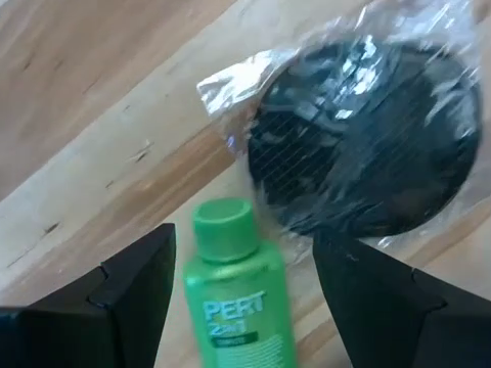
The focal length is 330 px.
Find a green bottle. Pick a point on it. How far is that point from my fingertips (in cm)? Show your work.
Where the fingertips would meet: at (244, 245), depth: about 11.0 cm
Green bottle: at (235, 285), depth: about 11.3 cm
Forward = object depth - fingertip depth = 11.3 - 11.0 = 0.3 cm
Right of the fingertips: about -0.3 cm
Down from the fingertips: about 1.4 cm
Straight-line distance = sqrt(forward^2 + right^2 + down^2) = sqrt(0.3^2 + (-0.3)^2 + 1.4^2) = 1.5 cm
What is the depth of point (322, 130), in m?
0.120
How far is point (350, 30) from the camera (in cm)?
11.9
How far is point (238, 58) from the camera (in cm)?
11.7
